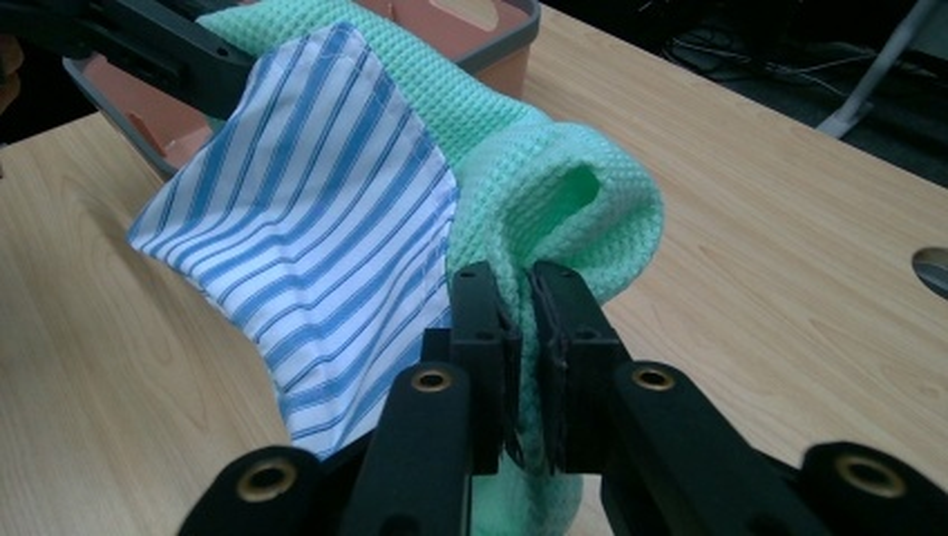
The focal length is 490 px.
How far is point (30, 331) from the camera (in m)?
0.282
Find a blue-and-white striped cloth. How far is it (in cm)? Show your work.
Location: (298, 219)
Edge pixels: (226, 316), (435, 145)
Size in pixels = √((435 - 226)² + (316 - 145)²) = 270 px
Real size ≈ 6.5 cm
Depth = focal length · real size / size in pixels = 490 · 6.5 / 270 = 11.8 cm
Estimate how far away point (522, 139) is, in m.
0.098
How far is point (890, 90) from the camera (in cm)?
159.0
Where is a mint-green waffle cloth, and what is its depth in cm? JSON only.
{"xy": [562, 197], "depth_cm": 9.6}
